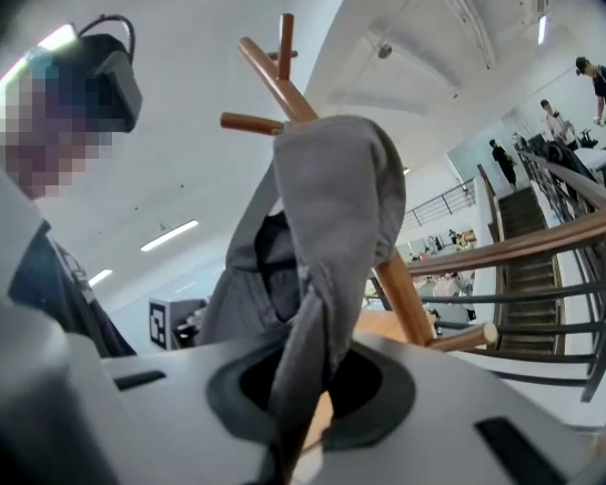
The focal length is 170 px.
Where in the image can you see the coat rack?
[271,74]

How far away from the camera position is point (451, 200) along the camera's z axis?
457.6 centimetres

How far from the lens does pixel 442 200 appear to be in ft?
15.85

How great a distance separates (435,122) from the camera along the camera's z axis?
12.004 feet

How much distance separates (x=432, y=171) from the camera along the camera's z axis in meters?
4.94

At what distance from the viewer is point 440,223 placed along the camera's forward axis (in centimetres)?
513.0

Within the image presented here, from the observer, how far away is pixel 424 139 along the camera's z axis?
4.30 m

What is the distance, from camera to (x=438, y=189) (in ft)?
15.99

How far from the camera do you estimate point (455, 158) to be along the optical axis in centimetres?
411.3
